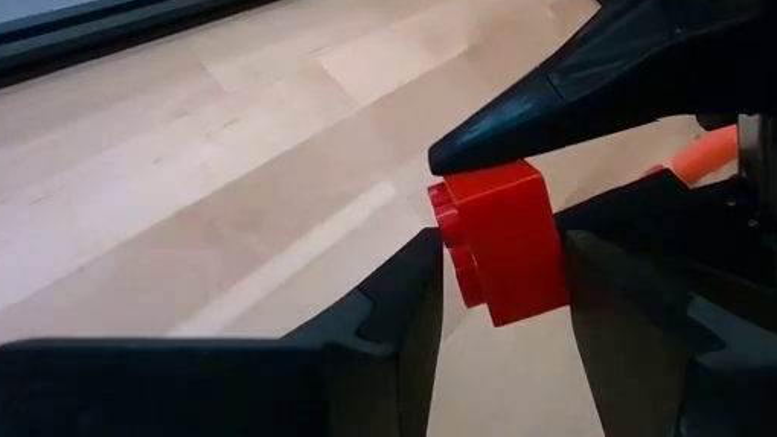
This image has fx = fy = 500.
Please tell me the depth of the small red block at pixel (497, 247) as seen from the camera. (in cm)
about 10.3 cm
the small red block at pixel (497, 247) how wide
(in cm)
about 2.3 cm
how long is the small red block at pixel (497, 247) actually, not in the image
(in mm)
about 33 mm
